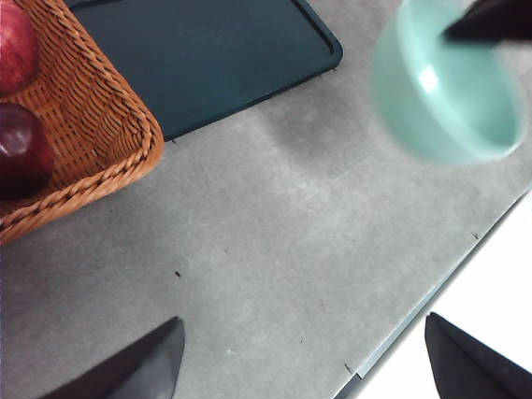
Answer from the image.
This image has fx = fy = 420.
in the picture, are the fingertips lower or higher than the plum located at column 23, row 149 In the picture, the fingertips appear lower than the plum located at column 23, row 149.
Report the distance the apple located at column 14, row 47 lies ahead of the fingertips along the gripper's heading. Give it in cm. Close to 20.4 centimetres.
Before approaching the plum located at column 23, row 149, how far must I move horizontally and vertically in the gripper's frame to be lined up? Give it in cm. To center the plum located at column 23, row 149 on the tool axis, the gripper moves 18.0 centimetres to the left and 2.1 centimetres up.
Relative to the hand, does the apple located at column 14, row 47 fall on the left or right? left
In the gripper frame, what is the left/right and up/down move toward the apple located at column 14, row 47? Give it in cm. Shift 19.8 centimetres to the left and 8.3 centimetres up.
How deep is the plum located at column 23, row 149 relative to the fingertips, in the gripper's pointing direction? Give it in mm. Roughly 165 millimetres.
